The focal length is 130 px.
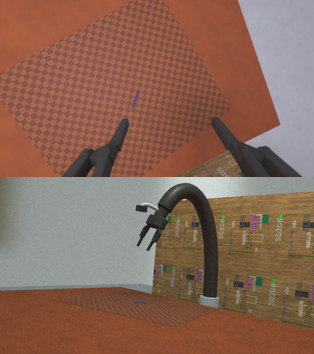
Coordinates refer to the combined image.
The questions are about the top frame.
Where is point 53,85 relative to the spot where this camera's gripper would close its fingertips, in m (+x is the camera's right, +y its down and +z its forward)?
(-0.274, -0.044, 0.179)

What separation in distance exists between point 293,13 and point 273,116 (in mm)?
1409

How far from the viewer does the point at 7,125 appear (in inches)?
11.92

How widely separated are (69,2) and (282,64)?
1578 mm

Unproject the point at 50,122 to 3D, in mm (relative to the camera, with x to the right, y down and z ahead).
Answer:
(-266, 84, 315)

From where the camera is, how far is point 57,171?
315 mm

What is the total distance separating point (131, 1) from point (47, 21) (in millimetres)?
218

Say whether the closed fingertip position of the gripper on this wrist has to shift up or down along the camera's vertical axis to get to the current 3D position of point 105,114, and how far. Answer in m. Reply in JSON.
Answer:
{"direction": "down", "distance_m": 0.032}

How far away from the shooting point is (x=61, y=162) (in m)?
0.317

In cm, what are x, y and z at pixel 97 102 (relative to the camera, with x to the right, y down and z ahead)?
(-15.7, 3.5, 33.1)

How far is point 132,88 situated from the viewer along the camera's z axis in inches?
13.53

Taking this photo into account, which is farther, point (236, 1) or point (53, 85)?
point (236, 1)

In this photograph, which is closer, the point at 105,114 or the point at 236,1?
the point at 105,114

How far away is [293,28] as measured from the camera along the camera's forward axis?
1.158 metres

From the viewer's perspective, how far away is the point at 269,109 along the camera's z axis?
0.402 m

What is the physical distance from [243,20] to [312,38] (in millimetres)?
1457

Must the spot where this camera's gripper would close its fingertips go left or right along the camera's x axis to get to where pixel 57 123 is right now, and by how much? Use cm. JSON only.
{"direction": "left", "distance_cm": 26.5}

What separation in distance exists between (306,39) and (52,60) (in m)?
1.912

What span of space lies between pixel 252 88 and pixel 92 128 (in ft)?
1.591

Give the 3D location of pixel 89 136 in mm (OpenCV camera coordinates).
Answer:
(-176, 125, 327)

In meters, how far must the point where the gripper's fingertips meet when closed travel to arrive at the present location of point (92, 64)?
0.284

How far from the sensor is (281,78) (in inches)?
44.52

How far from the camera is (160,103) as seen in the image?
354mm

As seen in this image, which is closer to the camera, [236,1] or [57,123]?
[57,123]

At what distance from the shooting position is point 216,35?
381mm
